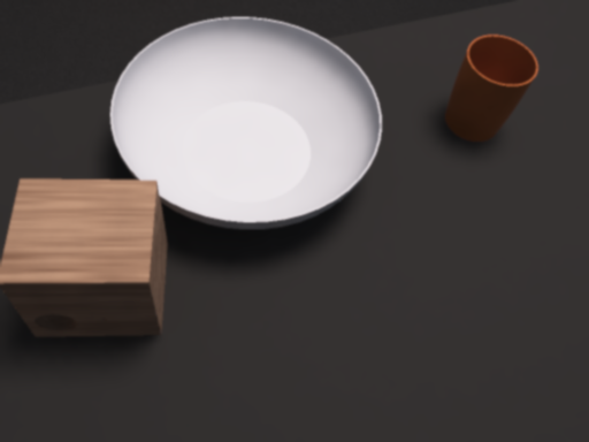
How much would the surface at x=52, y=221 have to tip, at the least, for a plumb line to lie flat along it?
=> 90°
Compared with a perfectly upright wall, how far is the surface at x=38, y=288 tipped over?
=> 1°
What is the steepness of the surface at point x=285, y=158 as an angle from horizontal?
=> 0°
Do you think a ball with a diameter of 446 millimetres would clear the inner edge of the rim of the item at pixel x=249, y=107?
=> no
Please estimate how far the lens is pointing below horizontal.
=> 58°
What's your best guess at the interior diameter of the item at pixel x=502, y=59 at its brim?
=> 57 millimetres
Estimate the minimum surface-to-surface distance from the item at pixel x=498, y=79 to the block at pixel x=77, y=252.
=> 274 millimetres
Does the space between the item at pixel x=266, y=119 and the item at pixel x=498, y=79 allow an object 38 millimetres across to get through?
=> yes
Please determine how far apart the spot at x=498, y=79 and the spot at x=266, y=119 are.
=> 215 millimetres
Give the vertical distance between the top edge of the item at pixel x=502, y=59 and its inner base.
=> 72 millimetres
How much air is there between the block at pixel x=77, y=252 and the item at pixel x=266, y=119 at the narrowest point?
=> 6 millimetres
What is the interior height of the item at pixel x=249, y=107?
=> 52 millimetres
